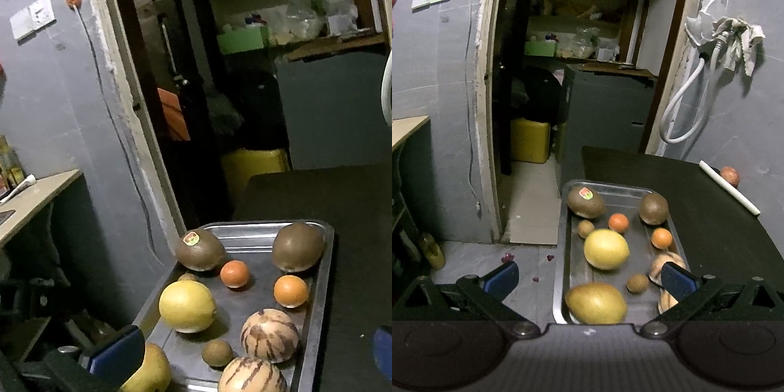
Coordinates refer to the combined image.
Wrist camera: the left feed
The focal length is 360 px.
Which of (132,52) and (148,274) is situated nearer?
(132,52)

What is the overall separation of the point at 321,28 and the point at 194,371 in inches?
78.19

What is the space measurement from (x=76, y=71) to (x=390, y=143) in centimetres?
106.7

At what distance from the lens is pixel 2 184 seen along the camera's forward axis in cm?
111.5

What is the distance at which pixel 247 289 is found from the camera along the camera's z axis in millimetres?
404

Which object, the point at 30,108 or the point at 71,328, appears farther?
the point at 71,328

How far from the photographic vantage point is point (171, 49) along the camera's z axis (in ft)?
5.176

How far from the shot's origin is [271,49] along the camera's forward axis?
1.935m

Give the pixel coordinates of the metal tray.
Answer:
(315, 319)

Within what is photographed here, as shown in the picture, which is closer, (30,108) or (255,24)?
(30,108)

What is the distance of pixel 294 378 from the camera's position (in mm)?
276

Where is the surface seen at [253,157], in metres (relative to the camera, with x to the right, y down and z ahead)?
(0.290, -0.201, 1.826)

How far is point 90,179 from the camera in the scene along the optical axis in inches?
44.30

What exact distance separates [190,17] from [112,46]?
41.84 inches

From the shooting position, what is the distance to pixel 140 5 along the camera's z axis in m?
1.551

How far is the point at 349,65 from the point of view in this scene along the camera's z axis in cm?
107.4

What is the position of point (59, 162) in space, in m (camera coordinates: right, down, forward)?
(-0.454, -0.117, 1.132)

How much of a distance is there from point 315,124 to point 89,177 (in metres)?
0.785
